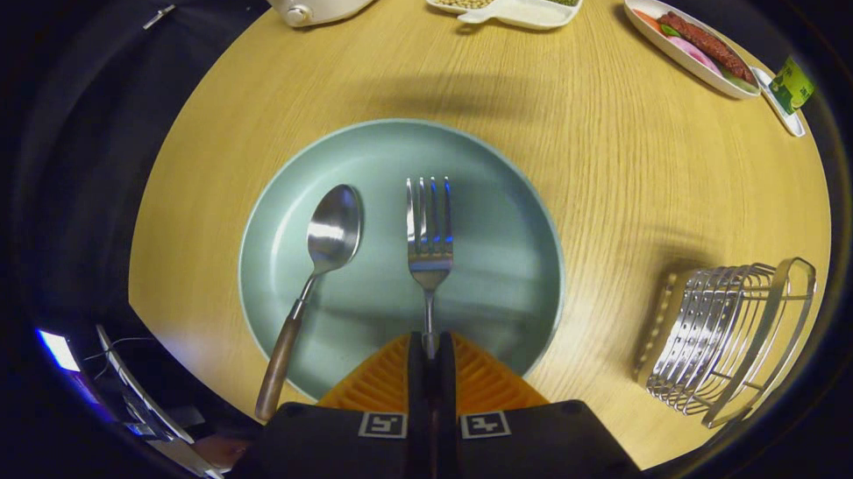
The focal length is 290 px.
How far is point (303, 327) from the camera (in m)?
0.17
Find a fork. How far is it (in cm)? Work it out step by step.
Position in the image: (430, 239)
Opposite edges: (409, 268), (452, 266)
Size in the image = sqrt((452 - 409)^2 + (268 - 266)^2) = 43 px
Real size ≈ 2.3 cm
Distance = focal length * real size / size in the image = 290 * 2.3 / 43 = 15.5 cm
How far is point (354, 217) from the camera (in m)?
0.17
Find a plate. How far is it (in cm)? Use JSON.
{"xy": [500, 296], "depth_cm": 14.9}
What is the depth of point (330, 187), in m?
0.18
